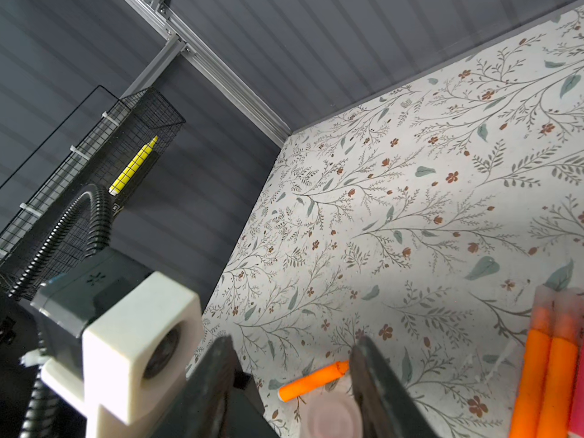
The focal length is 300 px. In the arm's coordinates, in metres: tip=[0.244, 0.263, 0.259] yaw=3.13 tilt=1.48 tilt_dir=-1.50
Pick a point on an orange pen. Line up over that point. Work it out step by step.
Orange pen: pixel (527, 406)
Going straight down, the gripper lands: below the image
Offset right in the image ≈ 0.020 m
Offset up in the image ≈ 0.046 m
Image right, in the arm's axes = (cos(yaw), sin(yaw)) = (cos(3.13), sin(3.13)) = (-1.000, 0.012)
Image up, in the arm's axes = (-sin(yaw), cos(yaw)) = (-0.012, -1.000)
Move = offset right · image right + offset up · image up = 0.020 · (-1.000, 0.012) + 0.046 · (-0.012, -1.000) = (-0.021, -0.046) m
New position = tip + move = (0.244, 0.263) + (-0.021, -0.046) = (0.223, 0.217) m
Distance to move = √((-0.021)² + (-0.046)²) = 0.051 m
Lined up already (within 0.02 m)? 0.051 ≥ 0.02, so no
